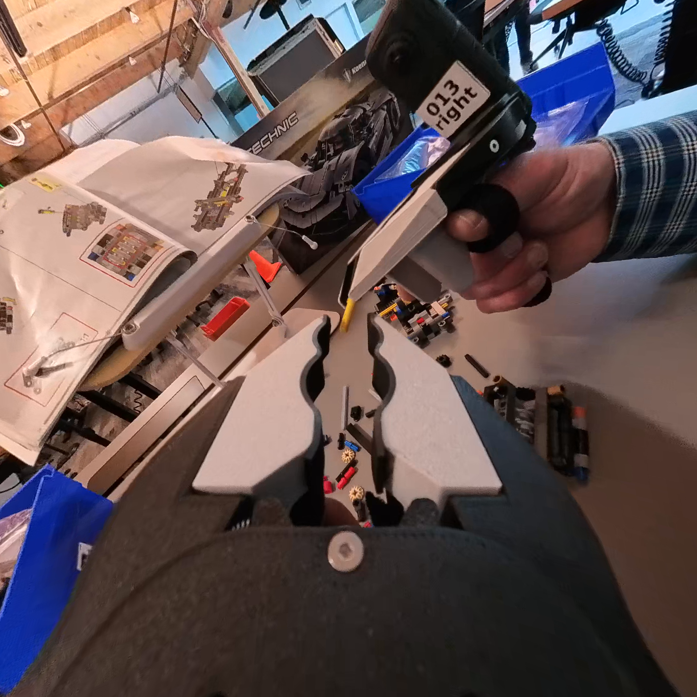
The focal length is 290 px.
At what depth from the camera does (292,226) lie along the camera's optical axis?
61.7 cm

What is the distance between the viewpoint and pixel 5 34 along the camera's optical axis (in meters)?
2.86

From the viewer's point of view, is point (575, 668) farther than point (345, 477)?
No

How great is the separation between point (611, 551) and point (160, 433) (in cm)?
58.3

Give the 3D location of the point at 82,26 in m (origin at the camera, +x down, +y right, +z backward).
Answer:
(-4.066, -3.355, -3.694)

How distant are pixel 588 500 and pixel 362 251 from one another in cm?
19.1

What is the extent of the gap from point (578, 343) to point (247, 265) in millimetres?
388

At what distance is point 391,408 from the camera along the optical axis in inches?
3.24

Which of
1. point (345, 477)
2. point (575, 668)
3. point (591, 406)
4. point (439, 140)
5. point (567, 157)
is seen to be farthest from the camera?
point (439, 140)

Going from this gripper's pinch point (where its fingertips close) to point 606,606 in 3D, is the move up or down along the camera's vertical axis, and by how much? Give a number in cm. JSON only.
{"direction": "down", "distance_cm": 5.6}

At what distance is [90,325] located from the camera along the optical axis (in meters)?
0.28

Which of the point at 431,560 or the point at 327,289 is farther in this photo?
the point at 327,289

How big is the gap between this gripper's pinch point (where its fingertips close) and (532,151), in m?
0.14

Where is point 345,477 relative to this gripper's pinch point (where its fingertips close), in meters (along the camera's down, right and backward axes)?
(0.128, -0.003, -0.103)

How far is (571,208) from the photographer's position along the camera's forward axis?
0.580 ft

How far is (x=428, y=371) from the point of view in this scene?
0.10 m

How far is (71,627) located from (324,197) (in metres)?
0.67

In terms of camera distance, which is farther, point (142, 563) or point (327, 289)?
point (327, 289)

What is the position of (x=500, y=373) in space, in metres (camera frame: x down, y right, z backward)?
(0.021, 0.130, -0.250)

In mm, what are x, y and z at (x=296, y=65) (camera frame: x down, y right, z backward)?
(-688, -128, -711)

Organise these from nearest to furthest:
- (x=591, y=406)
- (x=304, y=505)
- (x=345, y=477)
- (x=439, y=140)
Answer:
1. (x=591, y=406)
2. (x=304, y=505)
3. (x=345, y=477)
4. (x=439, y=140)

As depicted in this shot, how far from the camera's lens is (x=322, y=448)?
0.29 metres

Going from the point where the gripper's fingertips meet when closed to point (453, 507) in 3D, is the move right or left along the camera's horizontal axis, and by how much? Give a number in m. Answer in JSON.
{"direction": "right", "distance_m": 0.021}

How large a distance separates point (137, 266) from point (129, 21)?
23.967 ft

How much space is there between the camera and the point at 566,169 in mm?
168

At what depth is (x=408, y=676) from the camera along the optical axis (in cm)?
3.7

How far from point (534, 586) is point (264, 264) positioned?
3356 mm
